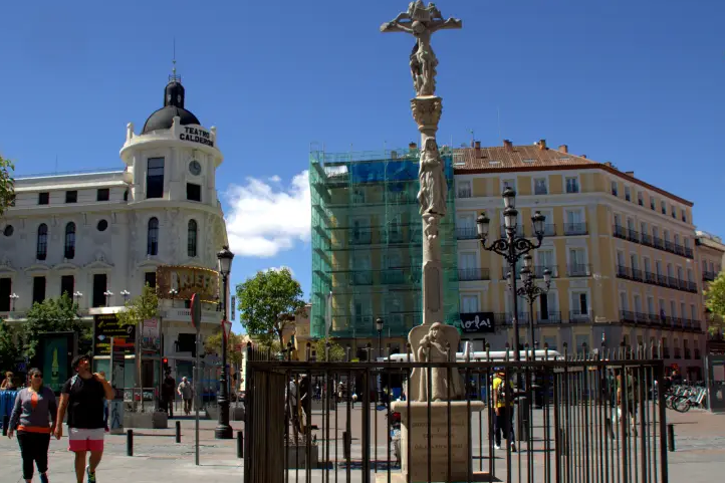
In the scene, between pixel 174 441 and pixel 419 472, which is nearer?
pixel 419 472

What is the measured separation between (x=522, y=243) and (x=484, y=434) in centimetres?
739

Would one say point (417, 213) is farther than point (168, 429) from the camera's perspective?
Yes

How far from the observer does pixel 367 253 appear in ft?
169

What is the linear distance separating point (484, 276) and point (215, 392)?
74.5 ft

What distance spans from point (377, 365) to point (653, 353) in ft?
7.70

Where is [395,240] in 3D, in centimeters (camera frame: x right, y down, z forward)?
(218, -6, 5036)

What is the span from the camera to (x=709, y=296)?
176 feet

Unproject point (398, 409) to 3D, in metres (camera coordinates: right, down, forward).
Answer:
(0.37, 1.72, 7.70)

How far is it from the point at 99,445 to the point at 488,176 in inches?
1889

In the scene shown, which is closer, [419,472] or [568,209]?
[419,472]

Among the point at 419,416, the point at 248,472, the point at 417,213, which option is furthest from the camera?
the point at 417,213

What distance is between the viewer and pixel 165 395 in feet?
94.7

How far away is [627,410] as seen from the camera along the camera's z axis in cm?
613

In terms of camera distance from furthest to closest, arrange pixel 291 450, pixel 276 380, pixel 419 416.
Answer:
pixel 291 450
pixel 419 416
pixel 276 380

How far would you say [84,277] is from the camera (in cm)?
5124

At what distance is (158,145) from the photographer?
5089cm

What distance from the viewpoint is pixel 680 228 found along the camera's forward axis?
6423 cm

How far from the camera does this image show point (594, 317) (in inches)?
2080

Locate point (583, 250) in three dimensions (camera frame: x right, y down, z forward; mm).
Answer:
(15996, 659, 54374)

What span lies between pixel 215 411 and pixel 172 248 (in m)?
24.5

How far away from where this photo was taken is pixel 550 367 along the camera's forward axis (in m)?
5.71

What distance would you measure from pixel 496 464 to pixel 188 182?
4149 centimetres
